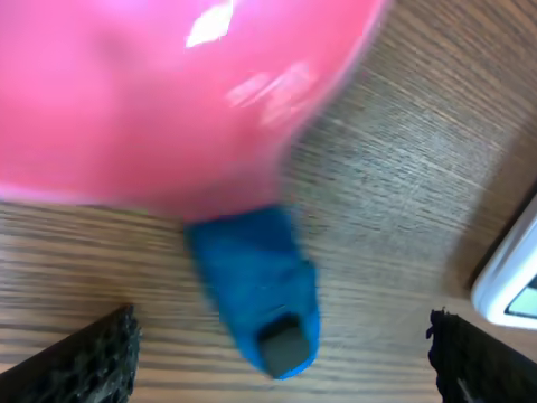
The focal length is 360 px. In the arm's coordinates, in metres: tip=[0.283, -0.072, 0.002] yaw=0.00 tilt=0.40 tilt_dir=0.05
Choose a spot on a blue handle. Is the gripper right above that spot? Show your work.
Blue handle: pixel (258, 296)
Going straight down, the gripper lands at: (283, 322)
Offset right in the picture ≈ -0.006 m
Offset up in the picture ≈ 0.008 m
Picture right, in the arm's axes = (cos(yaw), sin(yaw)) = (cos(0.00), sin(0.00)) = (1.000, 0.000)
Picture up, in the arm's axes = (-sin(yaw), cos(yaw)) = (0.000, 1.000)
Move = offset right × picture right + offset up × picture up = -0.006 × (1.000, 0.000) + 0.008 × (0.000, 1.000) = (-0.006, 0.008) m
Target = tip + move = (0.283, -0.072) + (-0.006, 0.008) = (0.277, -0.064) m
Distance to move = √((-0.006)² + 0.008²) = 0.010 m
Lined up (within 0.02 m)? 0.010 < 0.02, so yes
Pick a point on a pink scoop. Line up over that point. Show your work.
Pink scoop: pixel (135, 90)
Going straight down, the gripper lands at: (283, 322)
Offset right in the picture ≈ -0.027 m
Offset up in the picture ≈ 0.060 m
Picture right, in the arm's axes = (cos(yaw), sin(yaw)) = (cos(0.00), sin(0.00)) = (1.000, 0.000)
Picture up, in the arm's axes = (-sin(yaw), cos(yaw)) = (0.000, 1.000)
Move = offset right × picture right + offset up × picture up = -0.027 × (1.000, 0.000) + 0.060 × (0.000, 1.000) = (-0.027, 0.060) m
Target = tip + move = (0.283, -0.072) + (-0.027, 0.060) = (0.256, -0.012) m
Distance to move = √((-0.027)² + 0.060²) = 0.066 m
Lined up already (within 0.02 m)? 0.066 ≥ 0.02, so no
